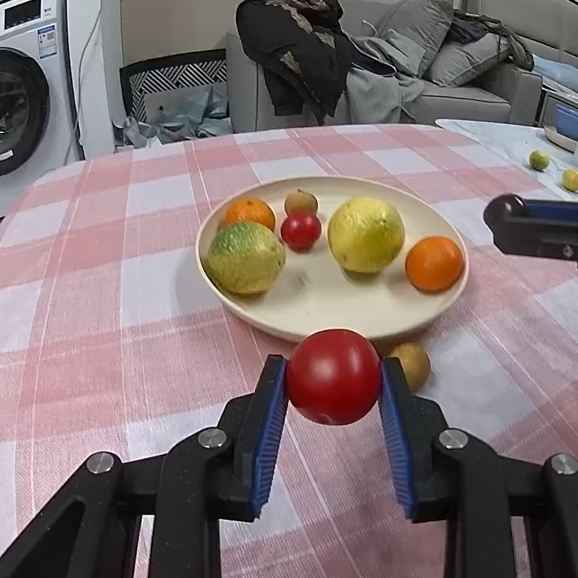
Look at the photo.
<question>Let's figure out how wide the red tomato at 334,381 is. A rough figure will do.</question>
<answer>29 mm</answer>
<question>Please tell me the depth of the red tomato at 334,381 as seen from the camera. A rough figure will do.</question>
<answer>106 mm</answer>
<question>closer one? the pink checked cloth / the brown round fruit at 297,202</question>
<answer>The pink checked cloth</answer>
